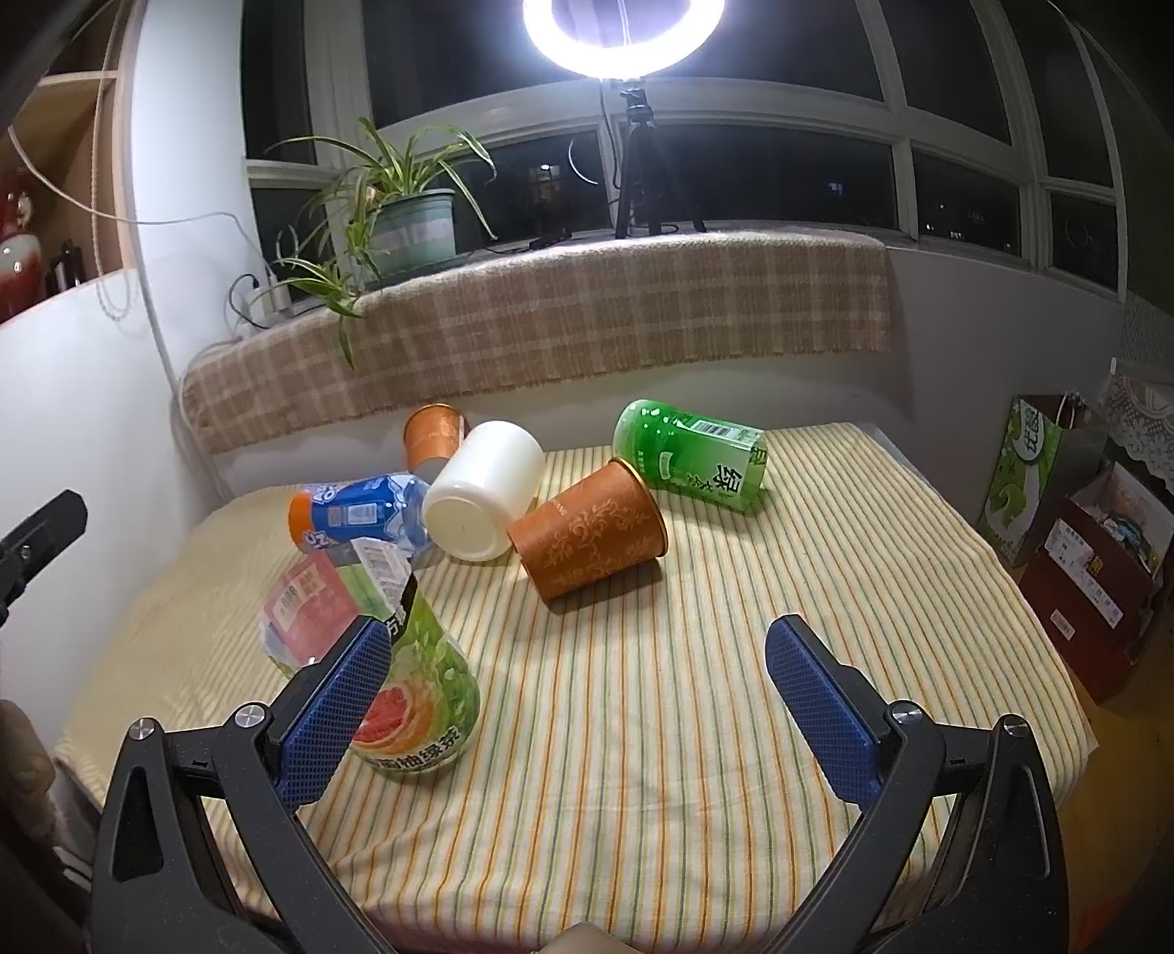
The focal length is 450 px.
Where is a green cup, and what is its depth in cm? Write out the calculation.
Pixel: (694, 452)
Opposite edges: (614, 433), (763, 474)
Apparent size = sqrt((763 - 614)^2 + (474 - 433)^2) = 155 px
Physical size ≈ 12.4 cm
Distance from the camera = focal length * physical size / apparent size = 450 * 12.4 / 155 = 36.0 cm
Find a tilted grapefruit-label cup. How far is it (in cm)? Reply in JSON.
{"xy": [412, 682], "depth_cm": 16.9}
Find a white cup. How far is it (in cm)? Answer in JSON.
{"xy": [483, 500], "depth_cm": 29.9}
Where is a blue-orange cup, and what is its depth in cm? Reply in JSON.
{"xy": [360, 514], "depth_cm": 31.5}
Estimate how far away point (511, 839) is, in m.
0.158
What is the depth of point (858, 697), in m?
0.066
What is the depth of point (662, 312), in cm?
42.7
